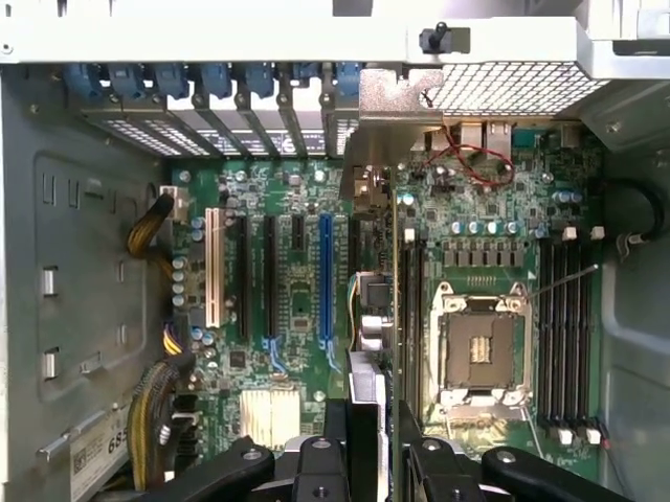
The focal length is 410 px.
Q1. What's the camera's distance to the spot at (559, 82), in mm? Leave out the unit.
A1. 212

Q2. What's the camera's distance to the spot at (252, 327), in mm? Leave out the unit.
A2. 310

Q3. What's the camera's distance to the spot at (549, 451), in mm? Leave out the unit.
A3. 310

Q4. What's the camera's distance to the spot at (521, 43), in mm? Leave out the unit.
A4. 155

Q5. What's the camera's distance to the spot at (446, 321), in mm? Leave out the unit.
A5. 308

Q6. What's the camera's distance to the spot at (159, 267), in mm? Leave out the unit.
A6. 303

